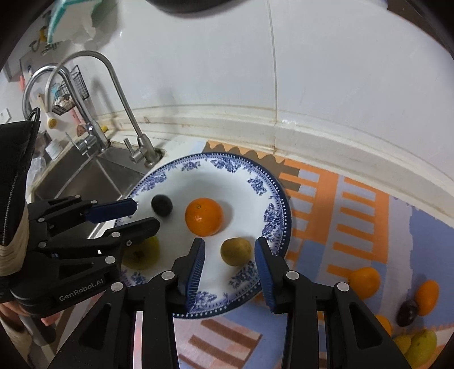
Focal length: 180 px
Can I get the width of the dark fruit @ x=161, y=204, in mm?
28 millimeters
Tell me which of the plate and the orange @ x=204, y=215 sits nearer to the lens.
the orange
